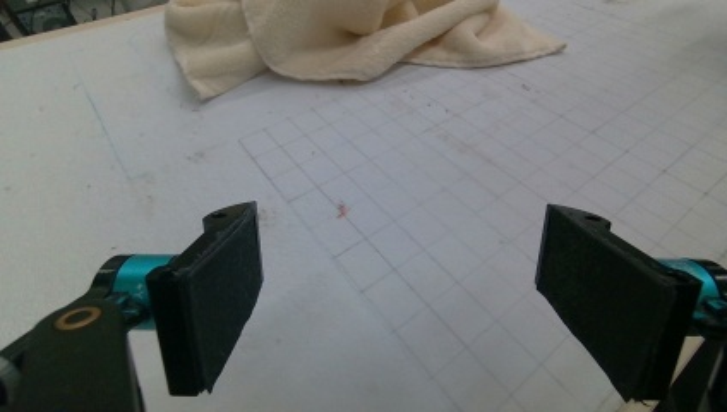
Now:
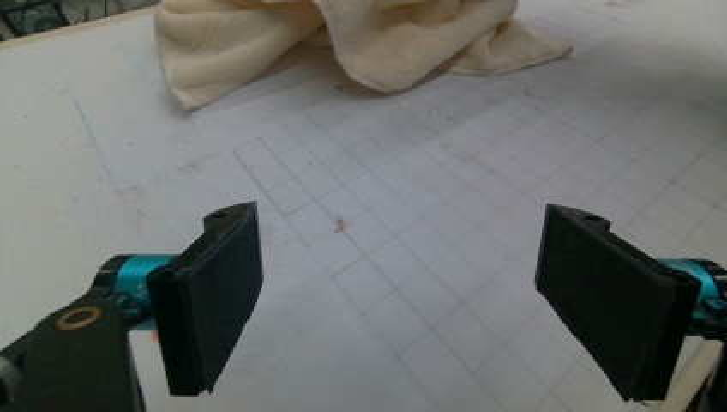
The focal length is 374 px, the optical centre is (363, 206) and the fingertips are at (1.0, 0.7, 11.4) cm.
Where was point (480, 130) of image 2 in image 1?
[478, 121]
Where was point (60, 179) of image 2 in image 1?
[74, 167]
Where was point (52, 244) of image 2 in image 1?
[67, 227]
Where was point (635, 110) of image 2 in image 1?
[630, 103]
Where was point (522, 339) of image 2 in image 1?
[516, 316]
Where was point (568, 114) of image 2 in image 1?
[564, 106]
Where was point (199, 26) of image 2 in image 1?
[209, 17]
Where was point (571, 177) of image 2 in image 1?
[566, 166]
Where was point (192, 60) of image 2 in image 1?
[204, 52]
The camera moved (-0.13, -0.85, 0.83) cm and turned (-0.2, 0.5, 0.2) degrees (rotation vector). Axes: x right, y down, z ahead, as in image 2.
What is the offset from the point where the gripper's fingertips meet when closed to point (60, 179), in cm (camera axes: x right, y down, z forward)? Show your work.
Same point in image 1: (74, 167)
Lens distortion: small
With the camera's turn undone = (74, 167) rotated by (0.2, -0.5, -0.2) degrees = (69, 166)
Disparity in y = 166 - 179 = -13 px
Pixels from centre = 166 - 206 = -40 px
Depth = (focal length * move down - pixels from centre * move ahead) / disparity = (374 * (-0.85) - (-40) * 0.83) / (-13) = (-317.9 - (-33.2)) / (-13) = -284.7 / (-13) = 21.9 cm
Right of the camera: about -18.0 cm
Down from the camera: about -1.6 cm
Offset = (right, down, depth) - fingertips = (-18.0, -1.6, 21.9) - (1.0, 0.7, 11.4) = (-19.0, -2.3, 10.5) cm
Would the fingertips close on that exact spot? no
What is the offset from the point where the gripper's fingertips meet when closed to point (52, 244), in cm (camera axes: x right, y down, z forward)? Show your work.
Same point in image 1: (67, 227)
Lens distortion: small
With the camera's turn undone = (67, 227) rotated by (0.2, -0.5, -0.2) degrees = (62, 227)
Disparity in y = 227 - 244 = -17 px
Pixels from centre = 227 - 206 = 21 px
Depth = (focal length * move down - pixels from centre * move ahead) / disparity = (374 * (-0.85) - 21 * 0.83) / (-17) = (-317.9 - 17.43) / (-17) = -335.33 / (-17) = 19.7 cm
Right of the camera: about -16.6 cm
Down from the camera: about 2.1 cm
Offset = (right, down, depth) - fingertips = (-16.6, 2.1, 19.7) - (1.0, 0.7, 11.4) = (-17.6, 1.4, 8.3) cm
Would the fingertips close on that exact spot? no
